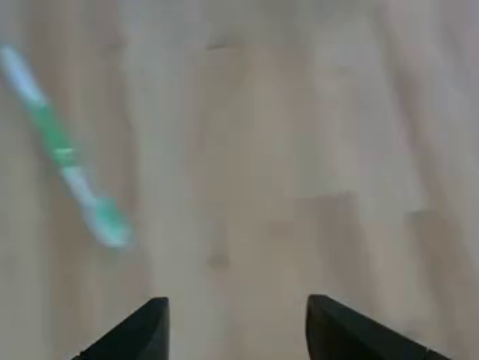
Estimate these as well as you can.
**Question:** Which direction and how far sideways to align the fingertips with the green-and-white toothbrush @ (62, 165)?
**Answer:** About 10.5 cm left, I think.

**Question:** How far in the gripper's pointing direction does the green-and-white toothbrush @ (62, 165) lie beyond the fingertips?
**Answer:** About 20.5 cm along the axis.

